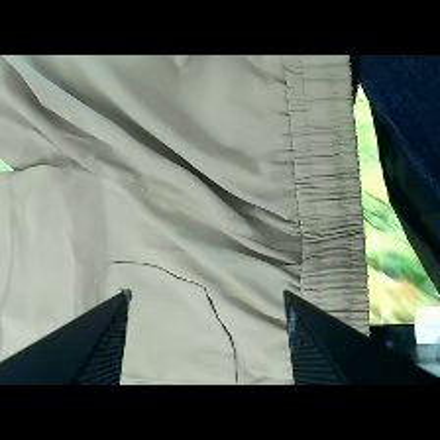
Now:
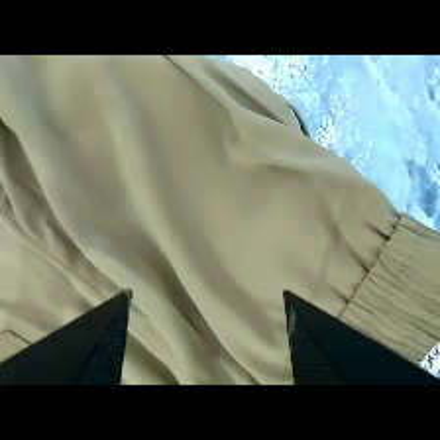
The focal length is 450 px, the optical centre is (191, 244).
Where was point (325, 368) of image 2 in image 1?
on the gripper
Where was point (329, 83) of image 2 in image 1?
out of view
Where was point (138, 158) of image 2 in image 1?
[116, 97]
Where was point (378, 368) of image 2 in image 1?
on the gripper
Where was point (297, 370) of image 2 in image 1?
on the gripper
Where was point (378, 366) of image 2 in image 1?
on the gripper
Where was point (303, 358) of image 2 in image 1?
on the gripper
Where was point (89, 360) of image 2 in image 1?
on the gripper
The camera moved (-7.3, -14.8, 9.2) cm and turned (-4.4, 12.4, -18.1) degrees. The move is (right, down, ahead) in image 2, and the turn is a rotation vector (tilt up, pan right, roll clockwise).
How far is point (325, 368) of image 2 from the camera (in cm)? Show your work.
Match in image 1: it moves with the camera, so can't triangulate
Estimated depth ≈ 12.3 cm
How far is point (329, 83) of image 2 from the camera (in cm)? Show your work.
Match in image 1: out of view, so can't triangulate
Estimated depth ≈ 32.3 cm
